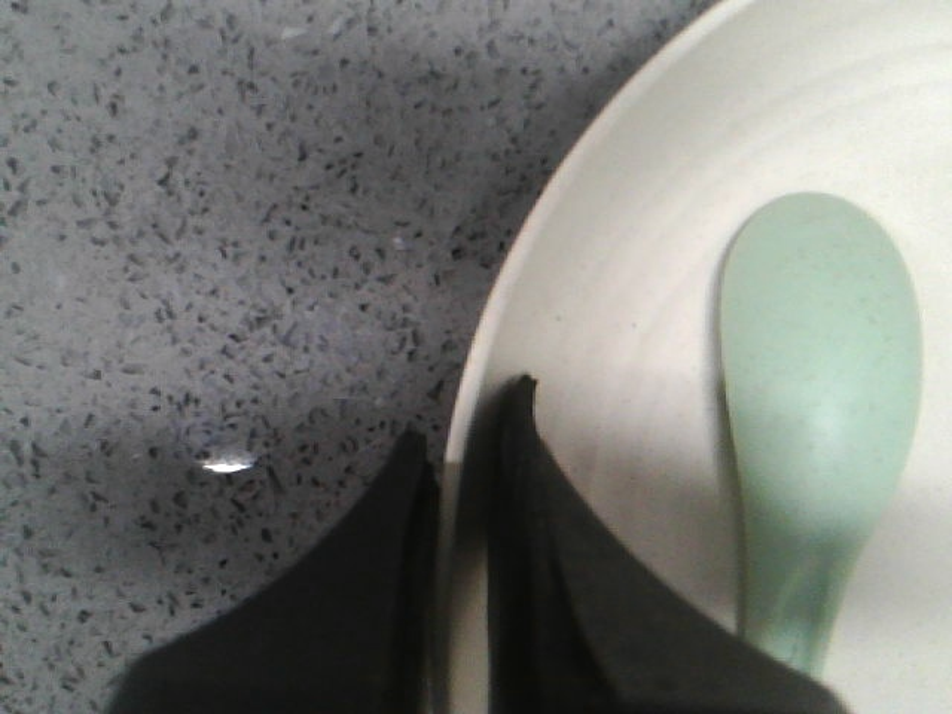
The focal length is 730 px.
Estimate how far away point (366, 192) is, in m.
0.142
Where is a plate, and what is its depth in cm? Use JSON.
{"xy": [771, 100], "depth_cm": 13.8}
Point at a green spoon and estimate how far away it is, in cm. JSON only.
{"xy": [821, 342], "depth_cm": 14.5}
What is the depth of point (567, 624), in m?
0.069
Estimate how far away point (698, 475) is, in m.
0.146
